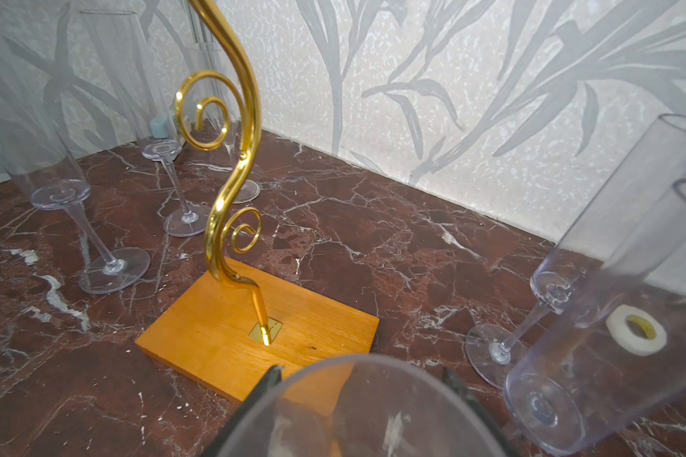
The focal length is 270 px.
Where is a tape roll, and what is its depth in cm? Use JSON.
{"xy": [645, 343], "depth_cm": 10.0}
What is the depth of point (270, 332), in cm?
27.6
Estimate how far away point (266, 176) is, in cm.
53.0
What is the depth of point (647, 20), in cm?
32.2
